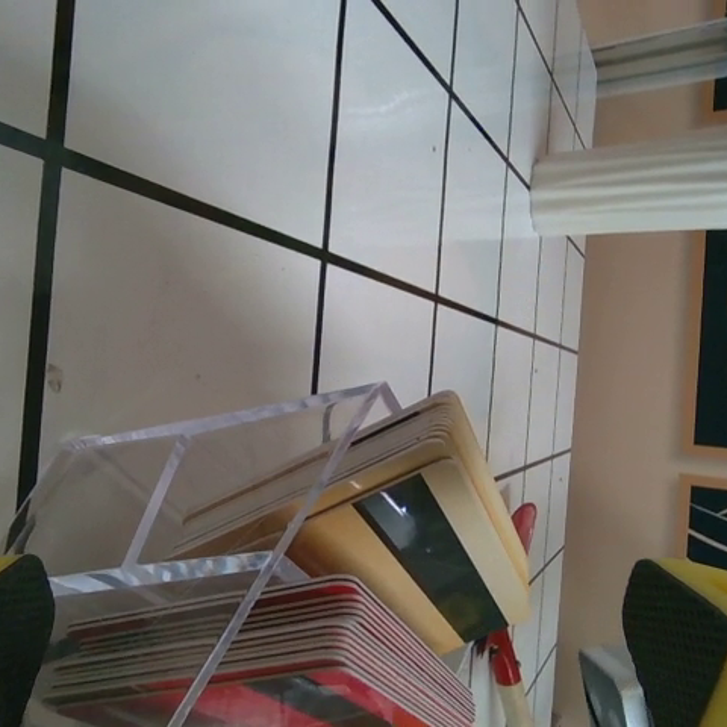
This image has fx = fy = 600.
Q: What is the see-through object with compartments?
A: A clear plastic card holder
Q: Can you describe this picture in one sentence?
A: A clear plastic holder with two stacks of cards sits on a white tiled surface with dark grout lines, between the yellow and black fingers of a gripper.
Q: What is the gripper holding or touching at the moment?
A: Nothing, as far as can be seen
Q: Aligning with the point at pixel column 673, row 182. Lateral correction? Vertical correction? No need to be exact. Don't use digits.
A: Right twenty-one centimetres, up one centimetre.
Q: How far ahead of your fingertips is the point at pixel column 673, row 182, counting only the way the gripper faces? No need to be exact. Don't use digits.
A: Thirty-two centimetres.
